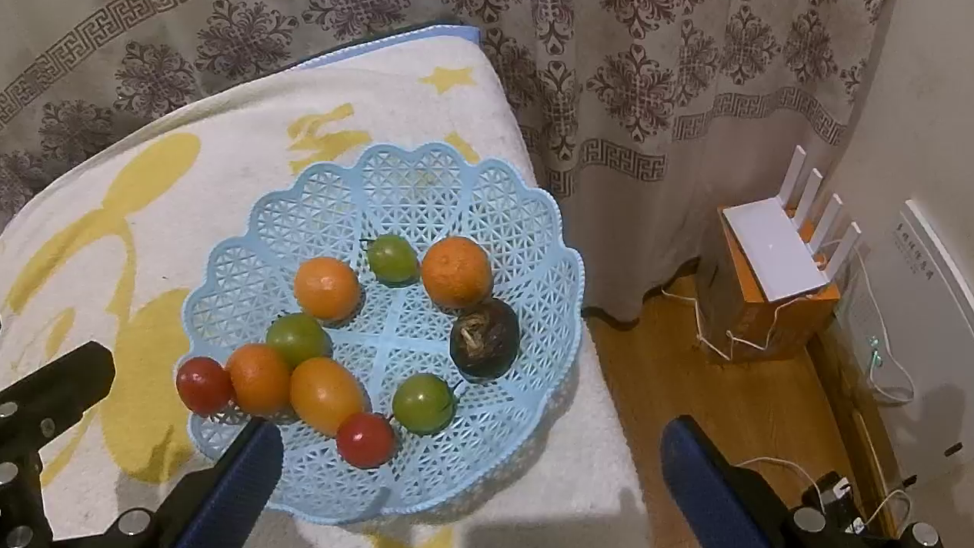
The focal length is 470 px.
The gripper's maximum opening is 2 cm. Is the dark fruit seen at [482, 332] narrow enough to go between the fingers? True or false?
false
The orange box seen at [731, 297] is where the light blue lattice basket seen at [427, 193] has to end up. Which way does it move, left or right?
right
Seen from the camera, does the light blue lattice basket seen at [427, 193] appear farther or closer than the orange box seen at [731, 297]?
closer
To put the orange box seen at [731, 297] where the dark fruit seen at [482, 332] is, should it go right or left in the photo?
left
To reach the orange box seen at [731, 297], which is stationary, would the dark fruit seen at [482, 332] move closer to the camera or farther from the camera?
farther
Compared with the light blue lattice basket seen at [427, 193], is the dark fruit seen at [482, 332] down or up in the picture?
down
